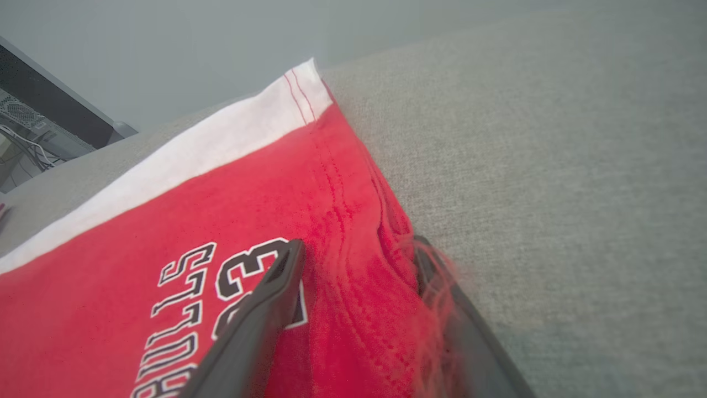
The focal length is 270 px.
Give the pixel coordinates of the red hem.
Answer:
[353,221]

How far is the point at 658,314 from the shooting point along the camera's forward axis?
65 millimetres
